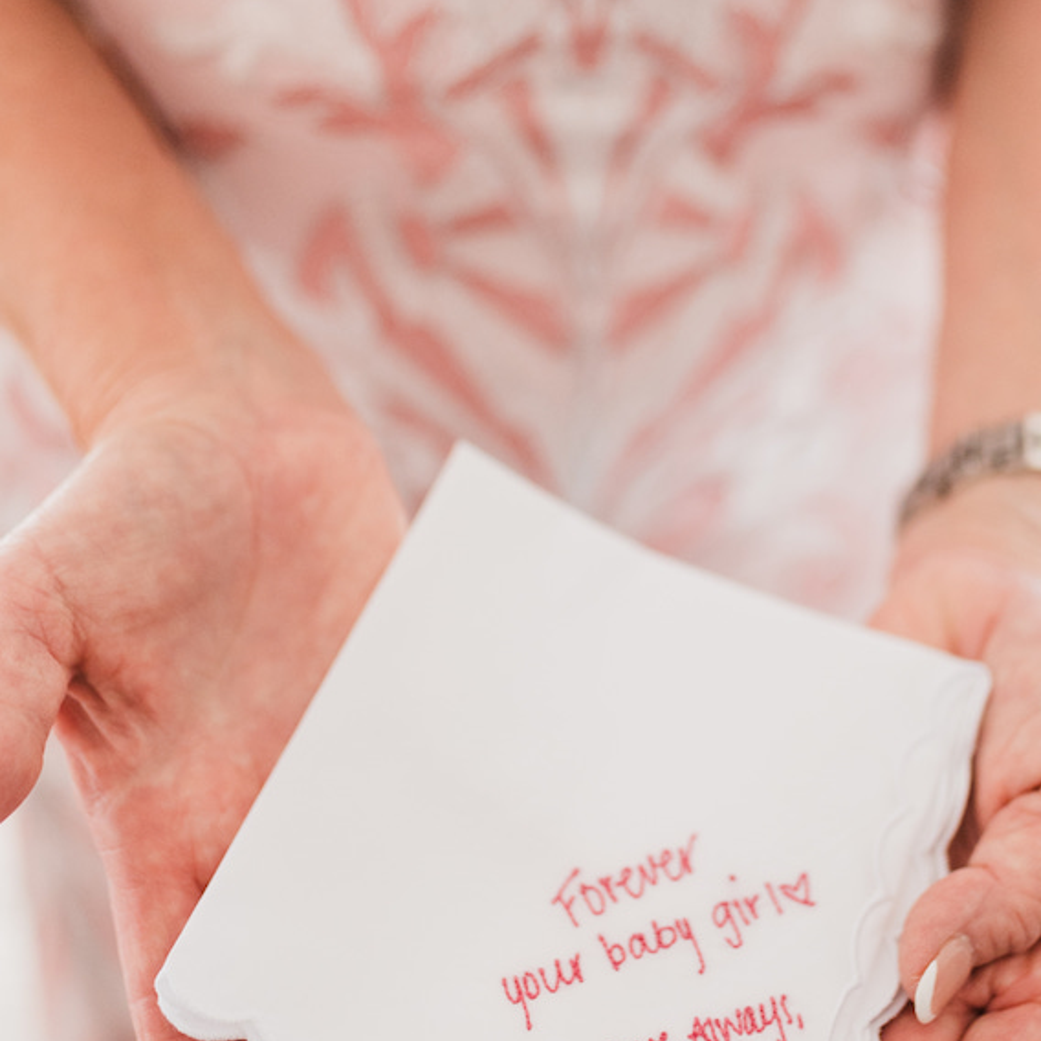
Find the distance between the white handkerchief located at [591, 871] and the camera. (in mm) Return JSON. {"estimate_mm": 459}
